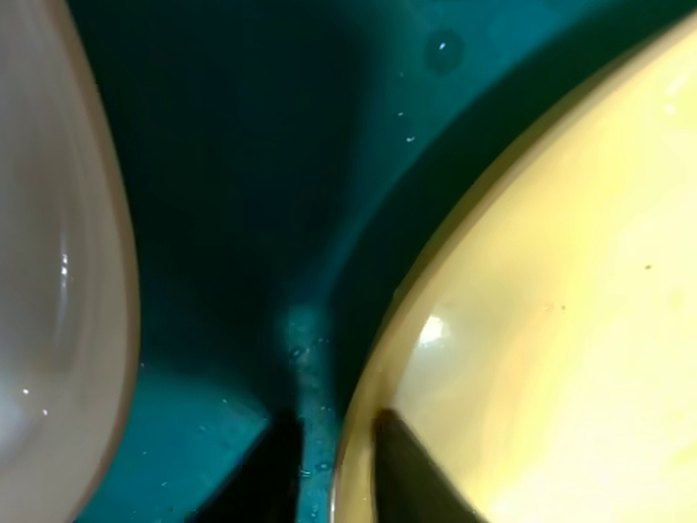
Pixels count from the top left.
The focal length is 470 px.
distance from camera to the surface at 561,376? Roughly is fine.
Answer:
approximately 10 centimetres
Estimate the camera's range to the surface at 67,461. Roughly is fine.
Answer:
approximately 9 centimetres
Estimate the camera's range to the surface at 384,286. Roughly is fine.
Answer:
approximately 8 centimetres
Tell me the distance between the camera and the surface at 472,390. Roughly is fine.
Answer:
approximately 9 centimetres
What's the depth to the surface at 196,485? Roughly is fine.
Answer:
approximately 10 centimetres
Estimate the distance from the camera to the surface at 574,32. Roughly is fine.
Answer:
approximately 7 centimetres
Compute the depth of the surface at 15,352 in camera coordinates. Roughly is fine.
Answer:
approximately 8 centimetres
